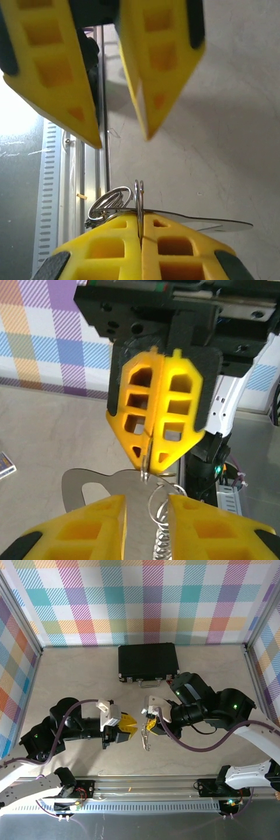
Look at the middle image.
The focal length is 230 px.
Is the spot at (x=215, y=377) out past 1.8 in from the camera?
Yes

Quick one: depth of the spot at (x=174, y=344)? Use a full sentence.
The photo places the spot at (x=174, y=344) at a depth of 4.1 in.

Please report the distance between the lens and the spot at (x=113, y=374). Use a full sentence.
Relative to the camera, the spot at (x=113, y=374) sits at a depth of 4.4 in.

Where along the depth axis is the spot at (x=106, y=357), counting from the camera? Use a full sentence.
Along the camera's viewing axis, the spot at (x=106, y=357) is 30.0 in out.

